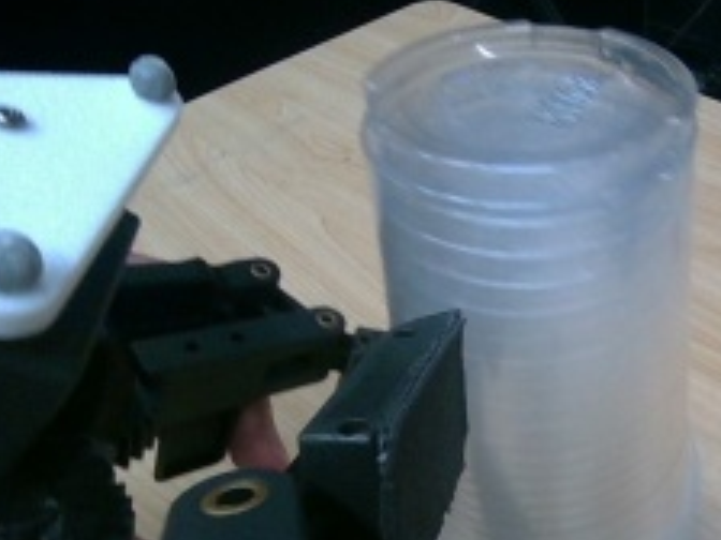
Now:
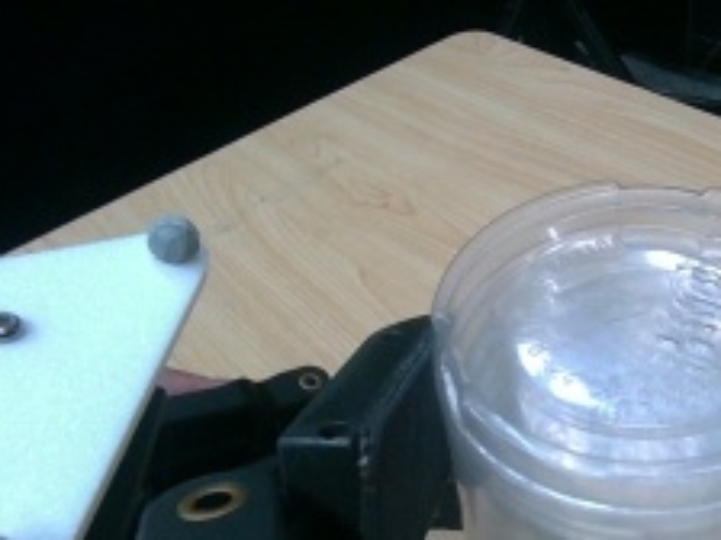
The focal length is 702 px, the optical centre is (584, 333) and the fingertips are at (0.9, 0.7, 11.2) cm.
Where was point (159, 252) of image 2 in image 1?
[140, 89]
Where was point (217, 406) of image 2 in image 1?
[173, 278]
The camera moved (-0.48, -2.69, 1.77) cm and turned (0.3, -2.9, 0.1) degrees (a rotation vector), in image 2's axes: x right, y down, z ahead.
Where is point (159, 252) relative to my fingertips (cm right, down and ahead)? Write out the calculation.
Match in image 1: (140, 89)
Lens distortion: small
Without the rotation = (140, 89) rotated by (-0.3, 2.9, -0.1) degrees = (189, 101)
Shift in y = 101 - 252 = -151 px
Pixels from centre = 101 - 333 = -232 px
Depth = (focal length * move down - pixels from centre * move ahead) / shift = (702 * (-2.69) - (-232) * 1.77) / (-151) = (-1888.38 - (-410.64)) / (-151) = -1477.74 / (-151) = 9.8 cm
Right of the camera = (x - centre x) * depth / focal length = (159 - 584) * 9.8 / 702 = -5.9 cm
Down from the camera = (y - centre y) * depth / focal length = (252 - 333) * 9.8 / 702 = -1.1 cm
Offset = (right, down, depth) - fingertips = (-5.9, -1.1, 9.8) - (0.9, 0.7, 11.2) = (-6.8, -1.8, -1.4) cm
Would the fingertips close on that exact spot? no
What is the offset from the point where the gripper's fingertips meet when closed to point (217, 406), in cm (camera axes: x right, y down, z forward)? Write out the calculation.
Match in image 1: (173, 278)
Lens distortion: small
Without the rotation = (173, 278) rotated by (-0.3, 2.9, -0.1) degrees = (219, 284)
Shift in y = 284 - 406 = -122 px
Pixels from centre = 284 - 333 = -49 px
Depth = (focal length * move down - pixels from centre * move ahead) / shift = (702 * (-2.69) - (-49) * 1.77) / (-122) = (-1888.38 - (-86.73)) / (-122) = -1801.65 / (-122) = 14.8 cm
Right of the camera = (x - centre x) * depth / focal length = (217 - 584) * 14.8 / 702 = -7.7 cm
Down from the camera = (y - centre y) * depth / focal length = (406 - 333) * 14.8 / 702 = 1.5 cm
Offset = (right, down, depth) - fingertips = (-7.7, 1.5, 14.8) - (0.9, 0.7, 11.2) = (-8.6, 0.8, 3.6) cm
Would the fingertips close on that exact spot? no
